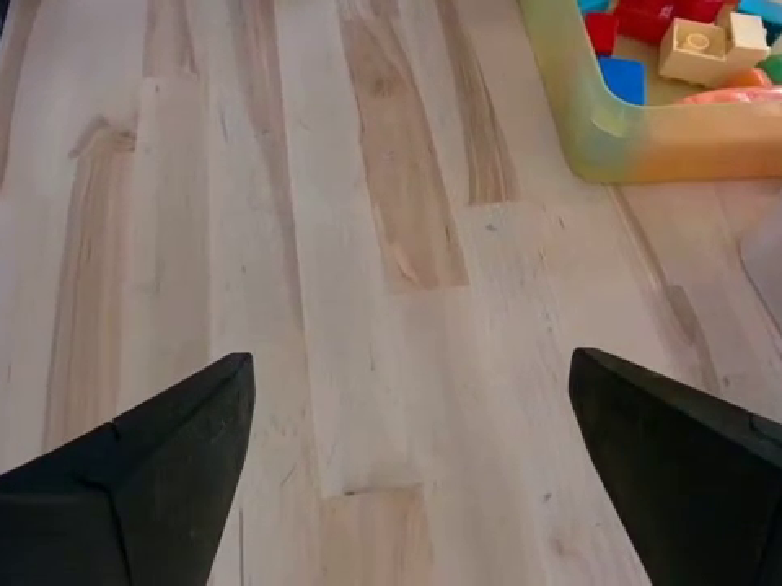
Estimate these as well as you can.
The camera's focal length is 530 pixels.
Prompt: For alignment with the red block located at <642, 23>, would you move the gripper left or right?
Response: Right, no doubt.

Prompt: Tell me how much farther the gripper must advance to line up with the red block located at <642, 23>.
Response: 0.295 meters ahead.

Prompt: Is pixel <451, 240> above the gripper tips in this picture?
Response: Yes.

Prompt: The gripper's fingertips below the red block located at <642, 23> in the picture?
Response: Yes.

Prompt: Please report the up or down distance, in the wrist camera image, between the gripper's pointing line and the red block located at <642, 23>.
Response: 0.099 meters up relative to the gripper axis.

